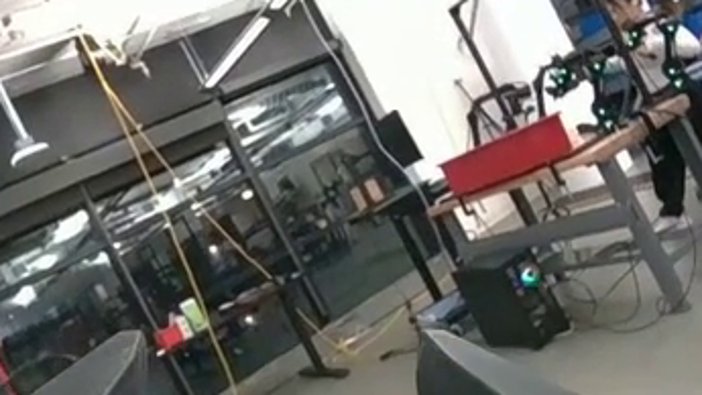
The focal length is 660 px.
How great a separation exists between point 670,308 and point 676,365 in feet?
1.821

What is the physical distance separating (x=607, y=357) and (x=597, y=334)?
273 millimetres

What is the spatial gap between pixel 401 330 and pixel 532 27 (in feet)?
7.264

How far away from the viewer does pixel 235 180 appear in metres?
5.215

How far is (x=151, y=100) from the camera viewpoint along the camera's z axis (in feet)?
16.659

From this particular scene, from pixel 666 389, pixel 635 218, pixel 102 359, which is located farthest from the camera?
pixel 635 218

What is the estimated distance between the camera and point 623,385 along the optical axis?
9.472 feet

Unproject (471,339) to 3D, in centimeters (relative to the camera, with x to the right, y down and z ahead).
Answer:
(70.8, 86.0, 414.8)

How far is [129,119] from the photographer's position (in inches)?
195.50

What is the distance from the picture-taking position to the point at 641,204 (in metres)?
3.357

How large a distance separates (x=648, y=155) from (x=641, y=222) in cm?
55.4

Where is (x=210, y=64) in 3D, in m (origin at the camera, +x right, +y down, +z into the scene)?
(-1.134, -1.070, 5.298)

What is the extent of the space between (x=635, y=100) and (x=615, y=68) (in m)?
0.204

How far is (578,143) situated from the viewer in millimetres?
3519

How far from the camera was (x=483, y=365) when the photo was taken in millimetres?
94

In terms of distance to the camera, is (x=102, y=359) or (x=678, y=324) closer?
(x=102, y=359)

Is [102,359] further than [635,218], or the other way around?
[635,218]

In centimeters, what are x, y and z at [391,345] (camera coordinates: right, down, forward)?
(27.3, 104.4, 475.1)

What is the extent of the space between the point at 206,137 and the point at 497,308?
2665mm

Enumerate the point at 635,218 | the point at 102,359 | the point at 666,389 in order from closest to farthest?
1. the point at 102,359
2. the point at 666,389
3. the point at 635,218

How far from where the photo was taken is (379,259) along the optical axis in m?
5.563

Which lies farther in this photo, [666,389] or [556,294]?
[556,294]

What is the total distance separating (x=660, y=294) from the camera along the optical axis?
3.591 meters
